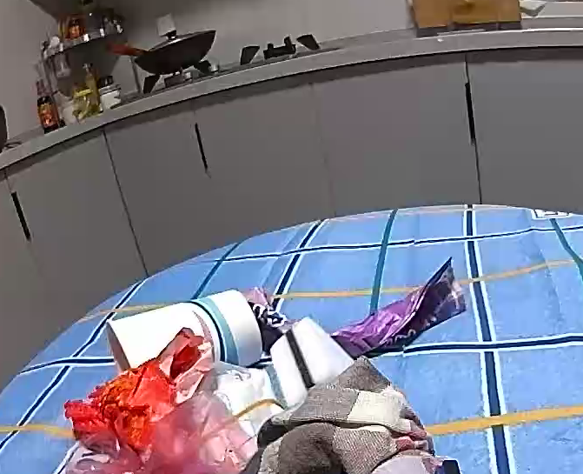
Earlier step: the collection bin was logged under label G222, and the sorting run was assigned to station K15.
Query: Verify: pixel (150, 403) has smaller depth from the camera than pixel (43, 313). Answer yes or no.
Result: yes
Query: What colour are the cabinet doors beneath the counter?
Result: The cabinet doors are grey.
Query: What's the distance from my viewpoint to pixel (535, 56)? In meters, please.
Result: 1.17 m
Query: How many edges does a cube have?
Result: Twelve edges
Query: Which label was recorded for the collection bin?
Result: G222
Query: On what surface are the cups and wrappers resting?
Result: A table with a checked blue tablecloth
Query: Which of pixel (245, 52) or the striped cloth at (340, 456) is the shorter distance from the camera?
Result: the striped cloth at (340, 456)
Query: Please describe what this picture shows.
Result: The picture shows paper cups, crumpled wrappers and a checked cloth gathered on a table with a blue tablecloth, with a kitchen counter and a wok in the background.
